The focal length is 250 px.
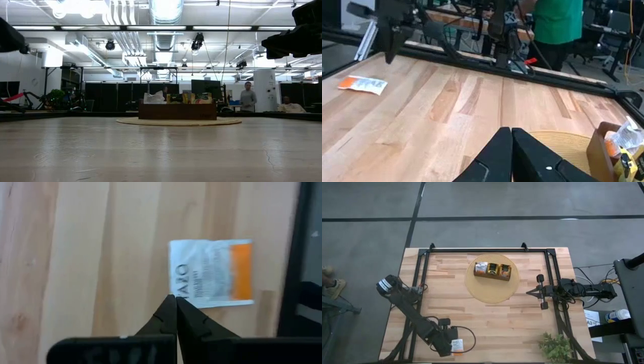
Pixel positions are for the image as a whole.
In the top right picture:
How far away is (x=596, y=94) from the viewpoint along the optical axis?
0.716 meters

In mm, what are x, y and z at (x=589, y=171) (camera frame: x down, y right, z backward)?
(125, 167, -382)

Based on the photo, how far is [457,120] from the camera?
0.453 metres

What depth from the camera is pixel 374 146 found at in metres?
0.354

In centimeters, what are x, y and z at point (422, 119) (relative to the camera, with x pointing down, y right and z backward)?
(4.9, -10.4, -44.0)

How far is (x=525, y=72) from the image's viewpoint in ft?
2.400

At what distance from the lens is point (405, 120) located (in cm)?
42.5

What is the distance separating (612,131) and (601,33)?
337.7 centimetres

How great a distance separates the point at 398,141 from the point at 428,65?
1.162ft

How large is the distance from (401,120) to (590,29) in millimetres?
3486

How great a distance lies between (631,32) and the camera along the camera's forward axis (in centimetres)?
331.1

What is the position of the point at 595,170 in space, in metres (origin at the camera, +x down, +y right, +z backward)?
(0.120, 0.171, -0.370)

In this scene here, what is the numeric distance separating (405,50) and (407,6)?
28.6cm

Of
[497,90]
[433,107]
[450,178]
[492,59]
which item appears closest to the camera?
[450,178]

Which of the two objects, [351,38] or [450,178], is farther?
[351,38]

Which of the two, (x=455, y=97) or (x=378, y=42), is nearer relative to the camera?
(x=455, y=97)

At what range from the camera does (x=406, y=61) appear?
0.701 metres

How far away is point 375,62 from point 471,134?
14.51 inches

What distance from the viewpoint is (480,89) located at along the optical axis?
604 millimetres

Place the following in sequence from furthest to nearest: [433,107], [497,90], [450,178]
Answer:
[497,90] → [433,107] → [450,178]

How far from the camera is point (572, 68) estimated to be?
11.115ft

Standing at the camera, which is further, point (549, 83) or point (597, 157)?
point (549, 83)

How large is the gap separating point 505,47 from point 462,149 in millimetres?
417
